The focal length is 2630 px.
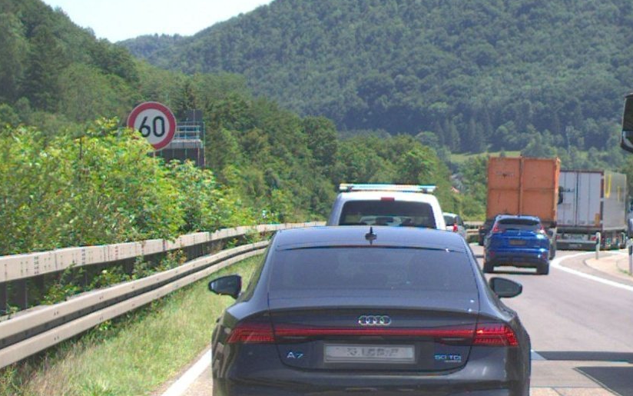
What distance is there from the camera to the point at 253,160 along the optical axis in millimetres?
58937

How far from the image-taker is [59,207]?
22751 millimetres

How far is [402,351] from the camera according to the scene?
14.5 m

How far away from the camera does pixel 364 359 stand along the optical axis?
1450cm

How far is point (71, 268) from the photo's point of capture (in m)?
22.3

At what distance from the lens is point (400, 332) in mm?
14392

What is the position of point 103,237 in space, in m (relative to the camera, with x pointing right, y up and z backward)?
(-2.24, -0.42, -27.79)

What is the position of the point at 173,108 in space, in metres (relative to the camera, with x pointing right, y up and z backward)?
(-2.14, 1.33, -39.54)

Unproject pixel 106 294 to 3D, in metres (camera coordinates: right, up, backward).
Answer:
(-1.85, -0.85, -23.20)

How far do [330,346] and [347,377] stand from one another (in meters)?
0.20

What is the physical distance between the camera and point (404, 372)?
14.5 m

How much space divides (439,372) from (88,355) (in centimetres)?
843

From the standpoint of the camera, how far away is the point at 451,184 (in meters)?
32.6

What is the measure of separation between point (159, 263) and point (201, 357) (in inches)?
277

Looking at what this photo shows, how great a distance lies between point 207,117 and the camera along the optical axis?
3962 centimetres
